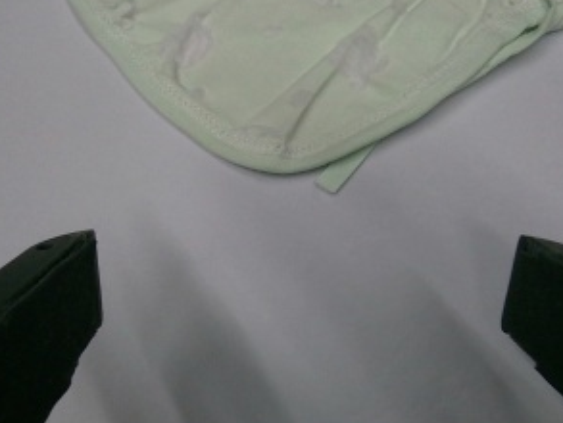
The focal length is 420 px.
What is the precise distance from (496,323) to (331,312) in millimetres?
42

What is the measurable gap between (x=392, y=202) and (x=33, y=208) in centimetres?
11.7

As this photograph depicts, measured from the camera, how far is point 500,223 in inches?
4.85

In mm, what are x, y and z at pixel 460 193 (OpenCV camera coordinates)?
(54, -5, 129)

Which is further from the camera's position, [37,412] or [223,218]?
[223,218]

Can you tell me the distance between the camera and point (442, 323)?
11.1 cm

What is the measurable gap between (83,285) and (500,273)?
0.344 ft

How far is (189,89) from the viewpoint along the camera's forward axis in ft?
0.499

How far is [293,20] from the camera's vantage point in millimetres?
167

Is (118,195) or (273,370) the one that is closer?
(273,370)

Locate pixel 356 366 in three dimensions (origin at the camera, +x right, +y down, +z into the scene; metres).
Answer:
(0.019, 0.039, 0.107)

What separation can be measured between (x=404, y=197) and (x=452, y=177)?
17mm

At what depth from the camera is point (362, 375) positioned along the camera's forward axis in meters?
0.106

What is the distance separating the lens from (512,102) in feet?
0.470

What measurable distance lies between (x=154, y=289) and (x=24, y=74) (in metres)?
0.115

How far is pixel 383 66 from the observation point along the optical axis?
0.492ft

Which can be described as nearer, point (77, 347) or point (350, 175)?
point (77, 347)

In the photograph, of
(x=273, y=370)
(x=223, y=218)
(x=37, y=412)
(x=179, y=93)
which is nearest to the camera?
(x=37, y=412)

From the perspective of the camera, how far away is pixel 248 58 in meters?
0.158

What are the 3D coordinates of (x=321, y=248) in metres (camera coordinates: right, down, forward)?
(0.012, 0.011, 0.123)

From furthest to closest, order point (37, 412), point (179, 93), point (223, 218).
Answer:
point (179, 93) → point (223, 218) → point (37, 412)

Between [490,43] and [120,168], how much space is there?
135mm

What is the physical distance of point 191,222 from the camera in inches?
5.08
